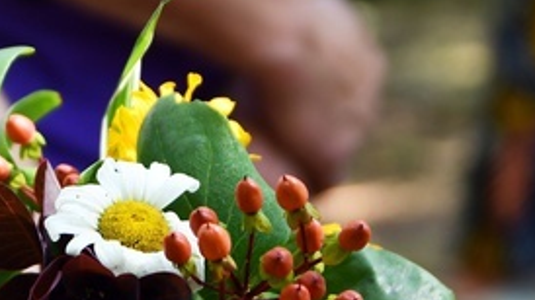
Camera distance of the red berry cluster at (274, 267)?
Answer:
Estimated at 901 mm.
Give me the range from the camera to the point at (120, 207).
Answer:
Somewhere near 921 mm.
How far away does the point at (205, 238) sit from the point where this was shot?
Answer:
About 900 mm from the camera.
How much distance separates the camera from the point at (389, 285)?
Answer:
964 mm from the camera.
